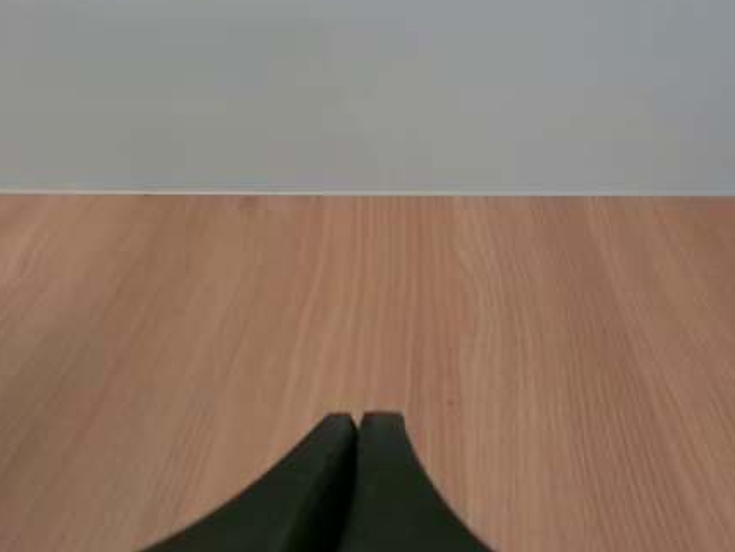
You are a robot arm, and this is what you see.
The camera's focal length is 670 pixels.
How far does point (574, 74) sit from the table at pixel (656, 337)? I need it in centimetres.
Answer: 16.1
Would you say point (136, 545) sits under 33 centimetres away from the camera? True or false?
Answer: True.
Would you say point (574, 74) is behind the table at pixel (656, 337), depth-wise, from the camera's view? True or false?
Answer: True.
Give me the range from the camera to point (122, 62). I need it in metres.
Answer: 0.396
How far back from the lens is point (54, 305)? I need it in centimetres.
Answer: 36.2
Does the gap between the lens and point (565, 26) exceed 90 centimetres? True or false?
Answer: False.
